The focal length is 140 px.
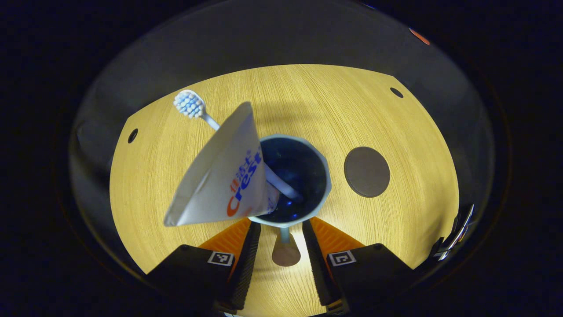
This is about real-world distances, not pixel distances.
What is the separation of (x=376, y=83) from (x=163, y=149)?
0.763m

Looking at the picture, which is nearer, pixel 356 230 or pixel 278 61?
pixel 356 230

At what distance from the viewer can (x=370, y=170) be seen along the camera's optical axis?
0.253 metres

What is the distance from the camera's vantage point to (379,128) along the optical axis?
298 millimetres

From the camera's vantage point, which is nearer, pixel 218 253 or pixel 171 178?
pixel 218 253

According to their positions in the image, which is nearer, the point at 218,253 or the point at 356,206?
the point at 218,253

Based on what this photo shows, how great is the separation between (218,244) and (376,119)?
0.440 m

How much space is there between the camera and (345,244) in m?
0.076

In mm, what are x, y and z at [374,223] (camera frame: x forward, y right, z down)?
(207, 190, 146)

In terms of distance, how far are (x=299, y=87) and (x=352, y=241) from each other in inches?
15.66

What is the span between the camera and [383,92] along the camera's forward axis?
355 millimetres

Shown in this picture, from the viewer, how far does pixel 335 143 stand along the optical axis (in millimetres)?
278

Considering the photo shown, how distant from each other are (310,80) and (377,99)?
24.0 cm

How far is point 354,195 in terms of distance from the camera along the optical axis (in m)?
0.234

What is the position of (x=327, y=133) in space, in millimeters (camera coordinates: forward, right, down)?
(287, 102, -67)

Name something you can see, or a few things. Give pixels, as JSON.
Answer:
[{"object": "cup", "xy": [323, 167]}, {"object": "toothbrush", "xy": [190, 105]}]

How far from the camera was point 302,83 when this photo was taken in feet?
1.130

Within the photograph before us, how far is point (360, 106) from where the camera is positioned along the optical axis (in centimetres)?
32.1
